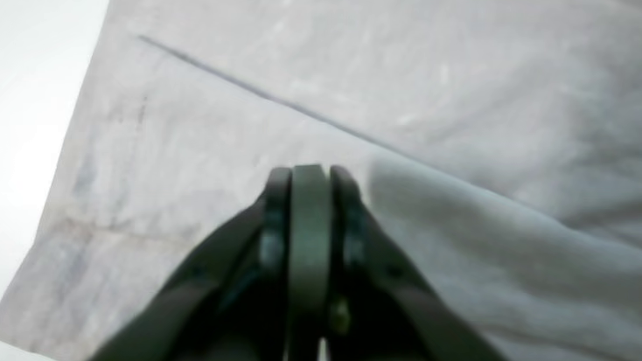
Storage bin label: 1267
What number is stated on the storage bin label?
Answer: 1267
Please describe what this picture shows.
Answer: The picture shows a close view of pale grey, wrinkled fabric with a fold running across it, and a dark, blurry gripper reaching in from the bottom edge.
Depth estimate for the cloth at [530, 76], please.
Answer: 20 cm
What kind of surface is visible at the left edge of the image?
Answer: A plain white surface is visible there.
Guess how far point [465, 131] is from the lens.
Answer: 20 cm
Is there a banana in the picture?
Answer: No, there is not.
